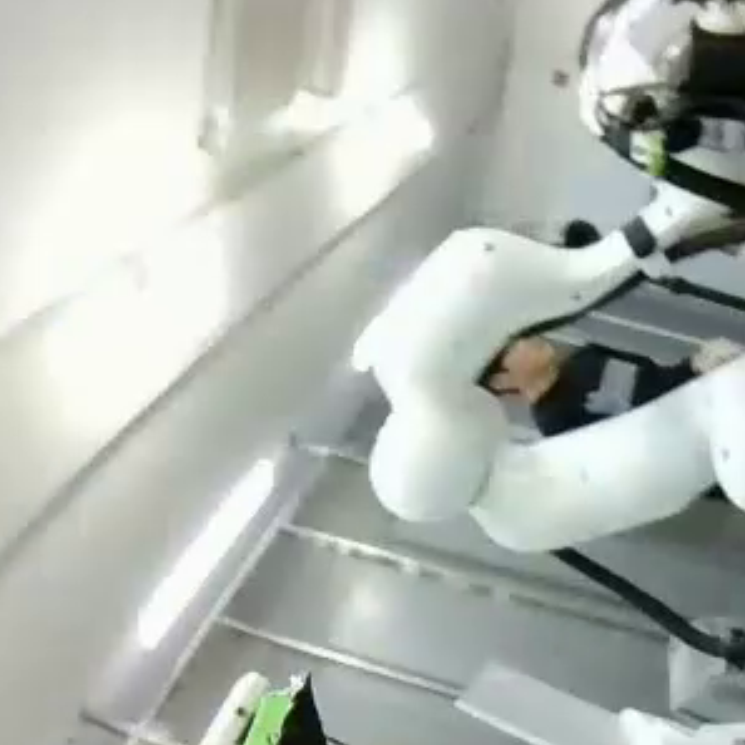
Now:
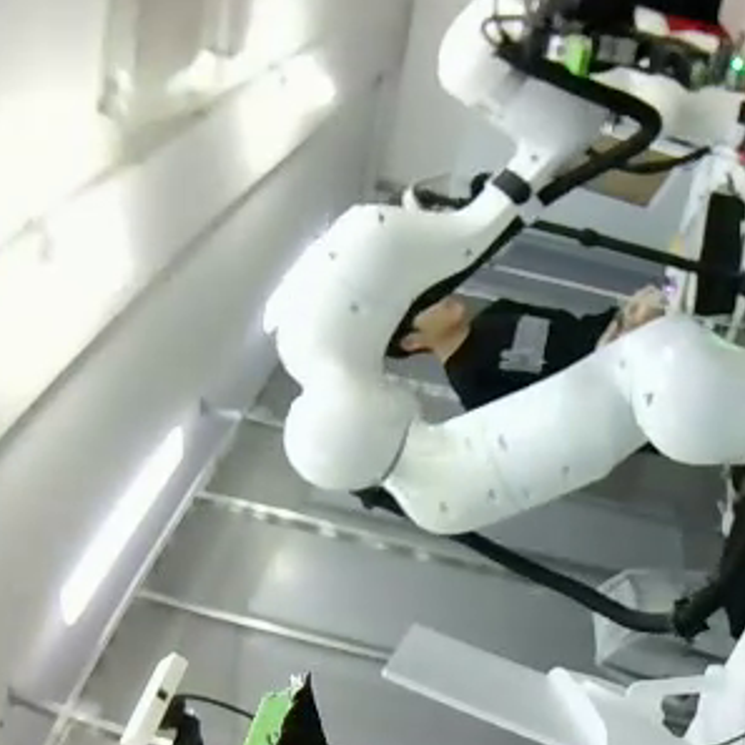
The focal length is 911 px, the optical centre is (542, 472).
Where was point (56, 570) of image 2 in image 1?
[138, 593]
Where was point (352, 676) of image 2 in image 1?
[424, 709]
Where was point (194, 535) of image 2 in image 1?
[277, 567]
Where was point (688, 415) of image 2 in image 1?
out of view
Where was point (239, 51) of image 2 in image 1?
[337, 93]
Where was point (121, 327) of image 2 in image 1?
[213, 358]
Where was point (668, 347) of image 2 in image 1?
out of view
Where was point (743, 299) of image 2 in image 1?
out of view
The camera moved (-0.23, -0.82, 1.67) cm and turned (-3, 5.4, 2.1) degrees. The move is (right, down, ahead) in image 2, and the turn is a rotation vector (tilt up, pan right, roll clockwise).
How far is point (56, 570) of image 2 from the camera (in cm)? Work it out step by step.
Match in image 1: (138, 593)
Lens distortion: too large to triangulate
Depth ≈ 270.6 cm
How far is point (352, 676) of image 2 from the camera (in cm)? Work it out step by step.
Match in image 1: (424, 709)
Lens distortion: small
With the camera's turn undone = (424, 709) rotated by (3, -5.4, -2.1) degrees = (345, 668)
Disparity in y = 668 - 676 = -8 px, too small to triangulate
Depth ≈ 302.1 cm
